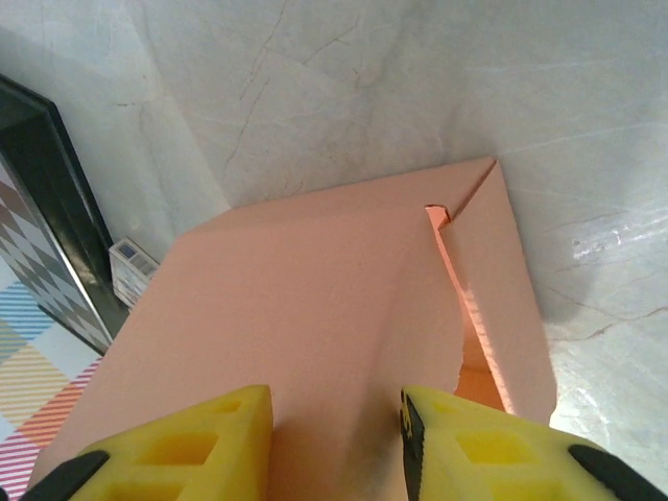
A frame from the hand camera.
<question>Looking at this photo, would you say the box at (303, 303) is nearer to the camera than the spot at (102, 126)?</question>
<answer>yes</answer>
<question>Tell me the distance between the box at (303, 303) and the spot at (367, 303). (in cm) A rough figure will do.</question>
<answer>2 cm</answer>
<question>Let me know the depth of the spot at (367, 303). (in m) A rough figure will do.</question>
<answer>0.10 m</answer>
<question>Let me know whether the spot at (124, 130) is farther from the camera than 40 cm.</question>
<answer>no</answer>
